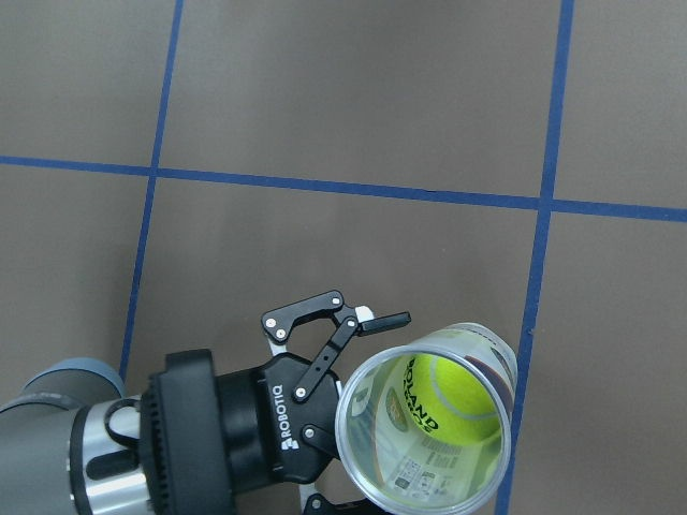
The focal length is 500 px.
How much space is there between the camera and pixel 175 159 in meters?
0.534

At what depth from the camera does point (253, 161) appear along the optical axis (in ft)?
1.639

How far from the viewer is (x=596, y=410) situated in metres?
0.379

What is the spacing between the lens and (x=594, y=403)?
1.245 ft

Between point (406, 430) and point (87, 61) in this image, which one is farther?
point (87, 61)

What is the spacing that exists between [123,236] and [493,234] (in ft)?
1.297

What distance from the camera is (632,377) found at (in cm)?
37.2

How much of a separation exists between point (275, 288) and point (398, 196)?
14.8 cm

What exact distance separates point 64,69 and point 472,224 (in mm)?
525

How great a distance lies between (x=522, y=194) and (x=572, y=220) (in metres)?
0.044

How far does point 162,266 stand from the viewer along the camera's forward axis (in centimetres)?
53.1

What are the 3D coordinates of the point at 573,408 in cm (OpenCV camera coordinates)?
(17.9, 11.9, 38.4)

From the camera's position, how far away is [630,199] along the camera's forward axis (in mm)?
380

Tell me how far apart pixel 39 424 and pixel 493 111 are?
399 mm

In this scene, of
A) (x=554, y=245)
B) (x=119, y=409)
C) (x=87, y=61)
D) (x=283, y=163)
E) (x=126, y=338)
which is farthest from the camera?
(x=87, y=61)

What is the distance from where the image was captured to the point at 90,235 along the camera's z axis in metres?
0.570

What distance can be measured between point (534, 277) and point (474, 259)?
0.049m

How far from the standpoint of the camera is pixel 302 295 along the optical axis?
0.471 metres

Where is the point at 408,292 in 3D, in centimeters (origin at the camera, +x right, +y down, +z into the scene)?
(5.7, 3.2, 43.5)

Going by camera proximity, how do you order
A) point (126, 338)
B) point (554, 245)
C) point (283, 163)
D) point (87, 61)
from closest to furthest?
1. point (554, 245)
2. point (283, 163)
3. point (126, 338)
4. point (87, 61)

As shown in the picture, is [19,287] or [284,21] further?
[19,287]

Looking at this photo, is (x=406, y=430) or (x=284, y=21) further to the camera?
(x=284, y=21)

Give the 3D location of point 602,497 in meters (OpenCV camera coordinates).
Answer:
(0.197, 0.184, 0.374)
